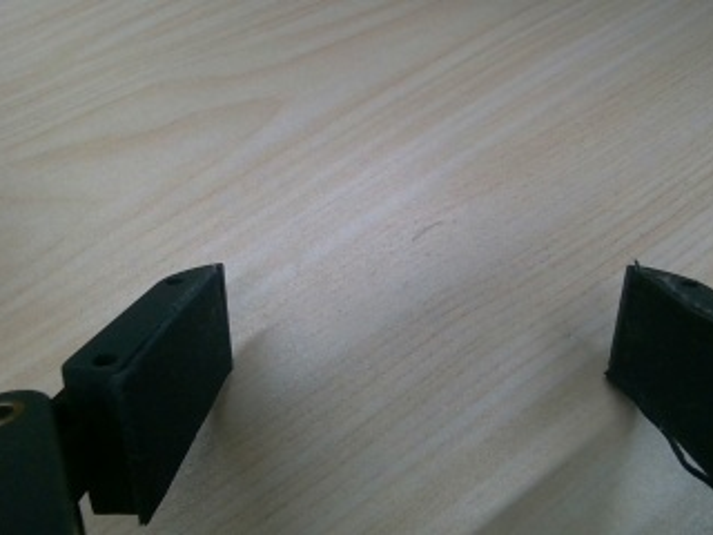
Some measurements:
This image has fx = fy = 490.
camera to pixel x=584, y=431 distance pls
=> Depth: 9.5 cm.
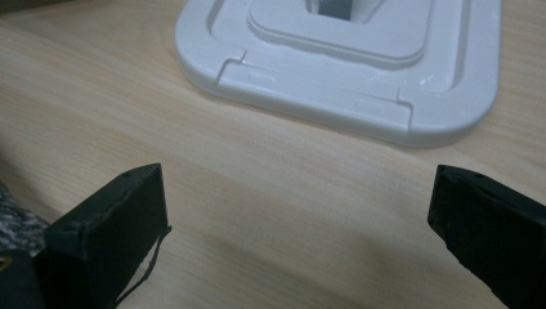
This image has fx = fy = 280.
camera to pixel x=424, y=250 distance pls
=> Depth: 11.5 cm.
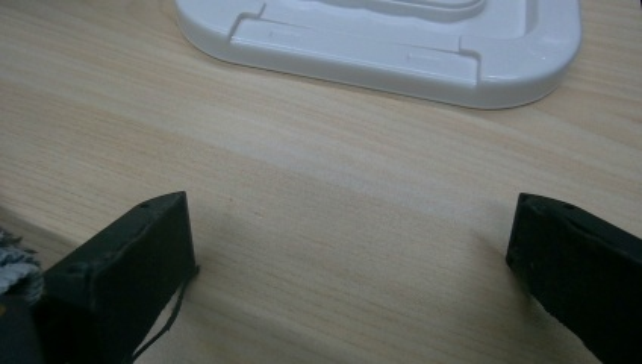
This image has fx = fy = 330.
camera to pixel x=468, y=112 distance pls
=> Depth: 12.2 cm.
